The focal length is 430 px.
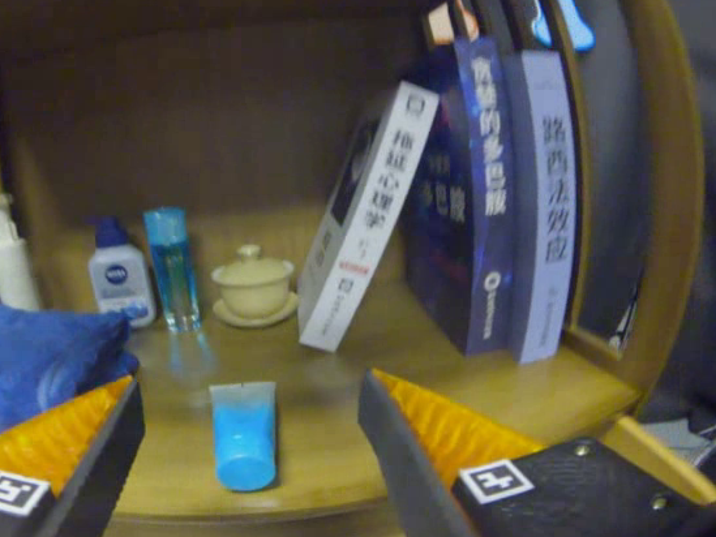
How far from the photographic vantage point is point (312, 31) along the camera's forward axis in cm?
42.6

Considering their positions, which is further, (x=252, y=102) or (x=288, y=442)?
(x=252, y=102)

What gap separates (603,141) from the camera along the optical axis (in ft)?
2.148

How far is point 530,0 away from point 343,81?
0.257 meters

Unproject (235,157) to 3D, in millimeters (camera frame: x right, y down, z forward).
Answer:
(-134, -143, 448)

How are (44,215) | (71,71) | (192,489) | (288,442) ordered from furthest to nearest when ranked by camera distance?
(44,215) > (71,71) > (288,442) > (192,489)

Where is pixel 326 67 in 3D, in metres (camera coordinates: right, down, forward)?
(-0.026, -0.266, 0.445)

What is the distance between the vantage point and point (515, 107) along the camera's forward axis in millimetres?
266

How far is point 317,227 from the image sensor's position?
499 mm

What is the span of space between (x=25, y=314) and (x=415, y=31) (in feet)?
1.853

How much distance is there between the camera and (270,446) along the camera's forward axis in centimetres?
21.0

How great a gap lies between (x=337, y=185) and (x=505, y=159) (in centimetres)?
22.9

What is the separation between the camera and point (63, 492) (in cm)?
6.6

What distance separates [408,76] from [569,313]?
272 millimetres

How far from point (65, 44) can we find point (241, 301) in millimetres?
383

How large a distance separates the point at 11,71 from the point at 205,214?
33.0 centimetres

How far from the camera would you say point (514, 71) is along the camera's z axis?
0.253 meters

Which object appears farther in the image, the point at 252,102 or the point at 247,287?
the point at 252,102

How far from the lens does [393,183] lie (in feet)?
1.060

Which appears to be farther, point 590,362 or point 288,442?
point 590,362

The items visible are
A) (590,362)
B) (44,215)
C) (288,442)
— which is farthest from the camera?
(44,215)

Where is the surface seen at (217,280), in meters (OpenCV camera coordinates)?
(-0.134, 0.015, 0.394)

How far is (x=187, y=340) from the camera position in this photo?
388 millimetres
